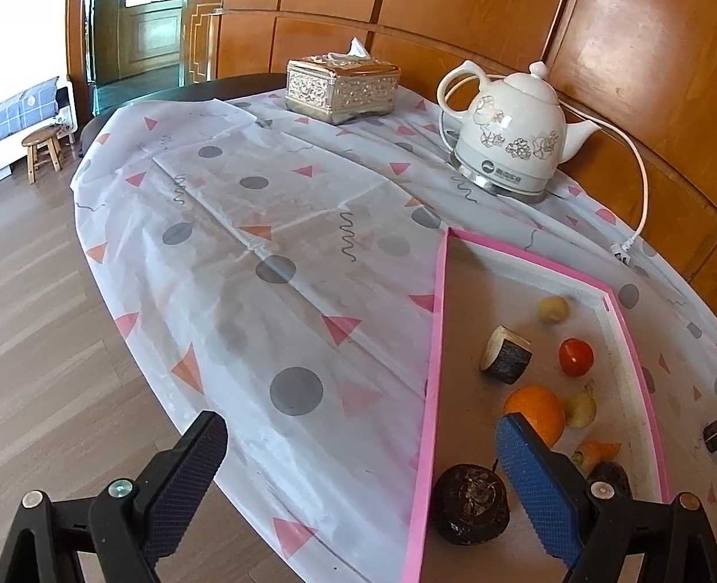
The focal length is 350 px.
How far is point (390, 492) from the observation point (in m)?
0.167

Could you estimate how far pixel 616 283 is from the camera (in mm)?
335

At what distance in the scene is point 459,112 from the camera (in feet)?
1.481

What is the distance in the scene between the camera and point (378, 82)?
520mm

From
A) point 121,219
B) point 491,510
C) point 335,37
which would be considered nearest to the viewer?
point 491,510

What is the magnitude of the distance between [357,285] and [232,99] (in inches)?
20.61

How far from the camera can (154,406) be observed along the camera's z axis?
0.669 meters

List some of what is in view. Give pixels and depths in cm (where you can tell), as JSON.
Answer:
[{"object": "tissue box", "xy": [343, 87], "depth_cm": 48.0}, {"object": "large orange", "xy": [532, 411]}, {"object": "carrot", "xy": [595, 454], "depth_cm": 17.2}, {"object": "small yellowish fruit", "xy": [554, 309], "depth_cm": 27.3}, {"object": "pink-rimmed tray", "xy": [435, 351], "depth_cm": 20.4}, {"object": "white kettle", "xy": [512, 136], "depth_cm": 39.1}]

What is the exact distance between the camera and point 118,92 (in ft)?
7.685

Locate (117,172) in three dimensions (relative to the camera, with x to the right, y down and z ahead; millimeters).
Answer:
(-292, -149, 337)

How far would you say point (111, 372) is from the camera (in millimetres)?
694

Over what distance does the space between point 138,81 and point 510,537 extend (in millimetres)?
4052

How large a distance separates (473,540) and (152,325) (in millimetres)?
249

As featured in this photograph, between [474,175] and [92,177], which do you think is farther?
[474,175]

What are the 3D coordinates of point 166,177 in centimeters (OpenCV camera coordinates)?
(-21.4, -13.0, 33.8)

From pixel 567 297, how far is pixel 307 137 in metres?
0.384

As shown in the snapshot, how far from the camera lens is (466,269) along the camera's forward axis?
0.301 m

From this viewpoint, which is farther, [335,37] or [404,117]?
[335,37]
